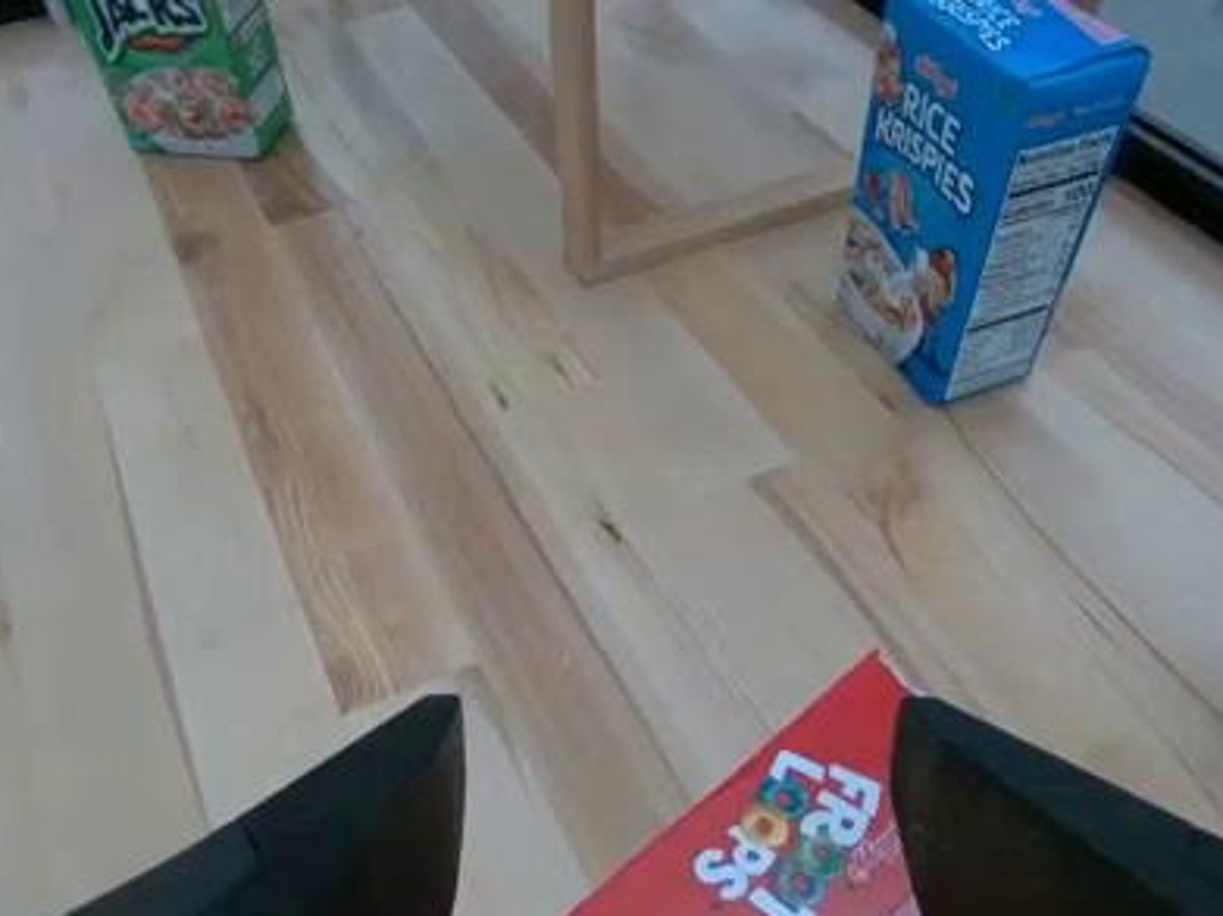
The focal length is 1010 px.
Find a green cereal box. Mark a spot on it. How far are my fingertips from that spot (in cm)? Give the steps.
Where the fingertips would meet: at (688, 740), depth ≈ 10.9 cm
Green cereal box: at (186, 51), depth ≈ 46.6 cm
Ahead = object depth − fingertip depth = 46.6 − 10.9 = 35.7 cm
Right of the fingertips ≈ -19.9 cm
Down from the fingertips ≈ -25.9 cm
Straight-line distance = √(ahead² + right² + down²) = √(35.7² + (-19.9)² + (-25.9)²) = 48.4 cm
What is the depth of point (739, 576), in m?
0.331
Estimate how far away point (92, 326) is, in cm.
42.9
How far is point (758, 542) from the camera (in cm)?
34.0
